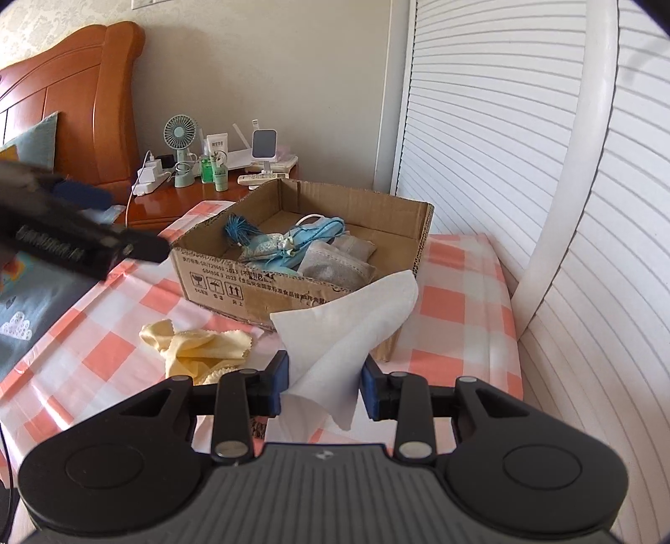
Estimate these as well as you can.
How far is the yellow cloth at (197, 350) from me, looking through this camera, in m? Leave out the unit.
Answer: 0.276
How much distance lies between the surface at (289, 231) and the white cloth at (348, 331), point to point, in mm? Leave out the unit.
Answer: 294
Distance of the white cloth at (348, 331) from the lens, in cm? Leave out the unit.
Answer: 14.3
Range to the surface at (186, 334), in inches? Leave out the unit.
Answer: 11.1
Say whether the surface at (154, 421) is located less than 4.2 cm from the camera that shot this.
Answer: No
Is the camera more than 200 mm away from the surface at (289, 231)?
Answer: Yes
